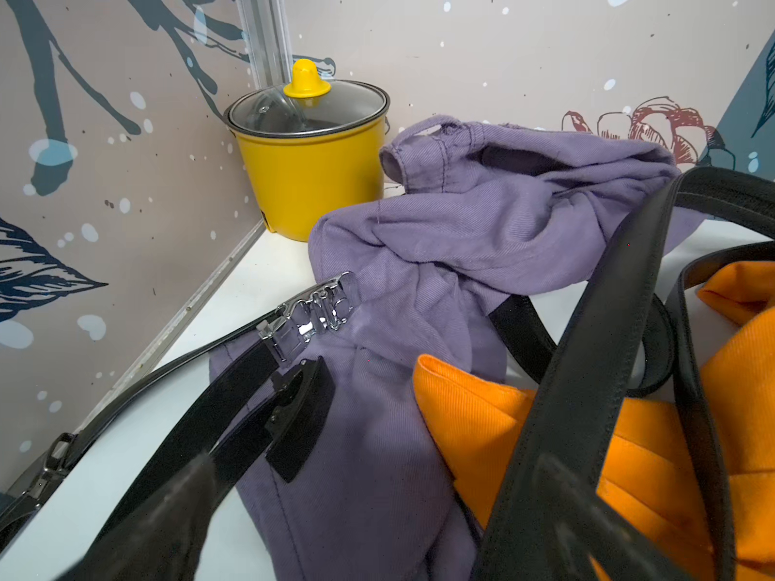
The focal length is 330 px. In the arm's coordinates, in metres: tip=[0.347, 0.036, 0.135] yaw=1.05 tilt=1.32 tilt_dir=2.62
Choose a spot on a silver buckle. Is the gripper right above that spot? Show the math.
Silver buckle: pixel (311, 312)
Where the gripper would land: (374, 559)
Gap right in the image ≈ -0.047 m
Gap up in the image ≈ 0.139 m
Image right, in the arm's axes = (cos(yaw), sin(yaw)) = (cos(1.05), sin(1.05)) = (0.498, 0.867)
Image up, in the arm's axes = (-sin(yaw), cos(yaw)) = (-0.867, 0.498)
Move = gap right × image right + gap up × image up = -0.047 × (0.498, 0.867) + 0.139 × (-0.867, 0.498) = (-0.144, 0.028) m
Goal = tip + move = (0.347, 0.036) + (-0.144, 0.028) = (0.203, 0.064) m
Distance to move = √((-0.144)² + 0.028²) = 0.147 m
Lined up (within 0.02 m)? 0.147 ≥ 0.02, so no
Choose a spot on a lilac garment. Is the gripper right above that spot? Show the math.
Lilac garment: pixel (461, 225)
Where the gripper would land: (374, 559)
Gap right in the image ≈ 0.069 m
Gap up in the image ≈ 0.177 m
Image right, in the arm's axes = (cos(yaw), sin(yaw)) = (cos(1.05), sin(1.05)) = (0.498, 0.867)
Image up, in the arm's axes = (-sin(yaw), cos(yaw)) = (-0.867, 0.498)
Move = gap right × image right + gap up × image up = 0.069 × (0.498, 0.867) + 0.177 × (-0.867, 0.498) = (-0.119, 0.148) m
Goal = tip + move = (0.347, 0.036) + (-0.119, 0.148) = (0.228, 0.184) m
Distance to move = √((-0.119)² + 0.148²) = 0.190 m
Lined up (within 0.02 m)? 0.190 ≥ 0.02, so no
